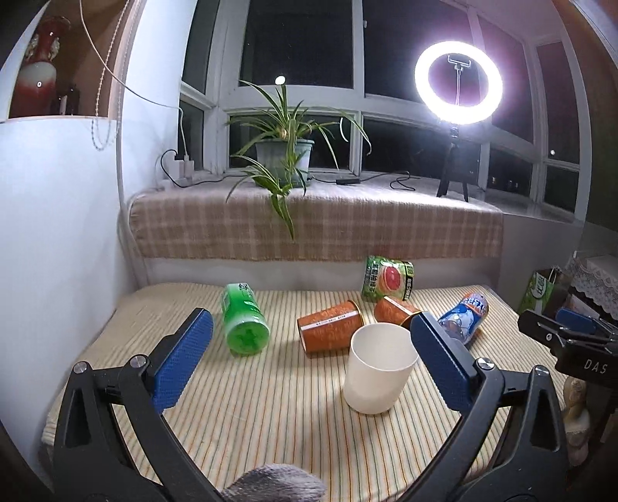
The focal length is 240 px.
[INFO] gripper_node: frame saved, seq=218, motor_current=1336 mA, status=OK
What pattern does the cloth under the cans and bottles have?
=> Striped
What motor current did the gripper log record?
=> The log recorded a motor current of 1336 mA.
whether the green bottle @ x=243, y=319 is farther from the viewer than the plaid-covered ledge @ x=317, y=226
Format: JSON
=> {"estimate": false}
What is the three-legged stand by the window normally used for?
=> Holding up a light or camera
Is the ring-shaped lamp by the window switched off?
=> No, it's lit.
